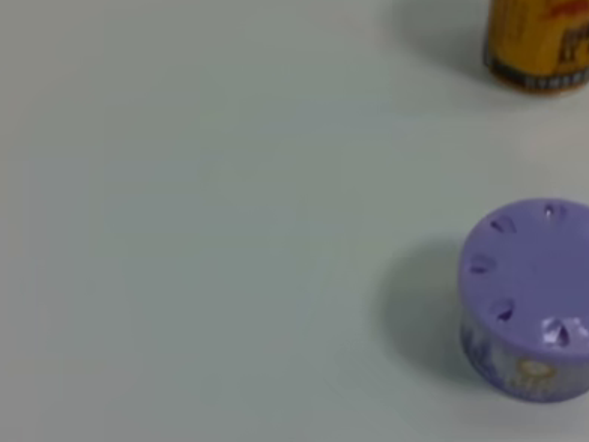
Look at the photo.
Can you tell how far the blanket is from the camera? Not in the image.
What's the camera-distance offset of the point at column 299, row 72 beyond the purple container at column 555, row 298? 6.5 in.
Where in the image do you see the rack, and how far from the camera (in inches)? Not in the image.
